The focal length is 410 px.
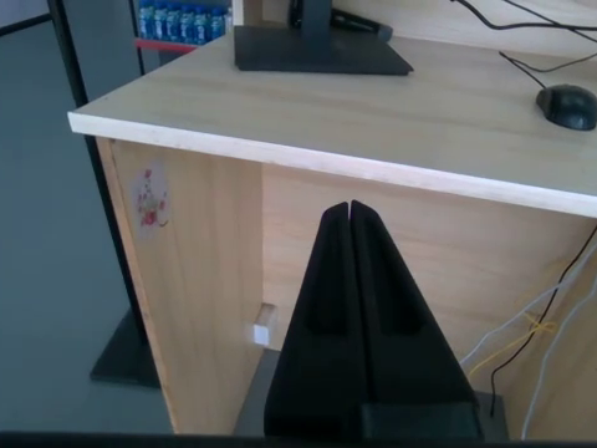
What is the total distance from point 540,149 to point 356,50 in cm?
29.6

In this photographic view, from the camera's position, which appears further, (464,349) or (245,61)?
(464,349)

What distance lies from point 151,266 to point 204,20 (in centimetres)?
102.9

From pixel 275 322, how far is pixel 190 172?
69.8cm

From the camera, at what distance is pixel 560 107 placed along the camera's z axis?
42.3cm

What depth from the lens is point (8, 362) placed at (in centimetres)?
119.3

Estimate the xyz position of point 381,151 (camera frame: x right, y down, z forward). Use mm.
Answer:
(64, -57, 317)

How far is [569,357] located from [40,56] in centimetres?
303.4

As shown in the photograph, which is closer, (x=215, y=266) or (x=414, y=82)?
(x=414, y=82)

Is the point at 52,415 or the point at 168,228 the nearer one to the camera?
the point at 168,228

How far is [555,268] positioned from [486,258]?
0.153 metres

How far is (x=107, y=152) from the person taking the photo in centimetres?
38.0

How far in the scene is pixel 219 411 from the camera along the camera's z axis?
0.870m

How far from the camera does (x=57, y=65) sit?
2447 millimetres

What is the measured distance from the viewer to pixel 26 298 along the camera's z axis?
1.352 metres

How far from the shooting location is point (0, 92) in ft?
7.358

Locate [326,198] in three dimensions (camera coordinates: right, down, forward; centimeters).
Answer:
(5.9, -5.5, 89.4)

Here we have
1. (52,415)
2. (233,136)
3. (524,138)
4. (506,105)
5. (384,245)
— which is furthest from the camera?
(52,415)

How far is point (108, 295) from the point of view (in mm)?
1351

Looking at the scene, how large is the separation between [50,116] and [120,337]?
56.64 inches

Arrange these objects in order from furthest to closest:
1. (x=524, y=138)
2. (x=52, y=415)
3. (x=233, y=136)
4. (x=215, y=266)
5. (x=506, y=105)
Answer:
(x=52, y=415) → (x=215, y=266) → (x=506, y=105) → (x=524, y=138) → (x=233, y=136)

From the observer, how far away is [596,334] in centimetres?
78.4

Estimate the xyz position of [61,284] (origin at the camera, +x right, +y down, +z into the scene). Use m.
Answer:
(-0.804, 0.206, 1.386)
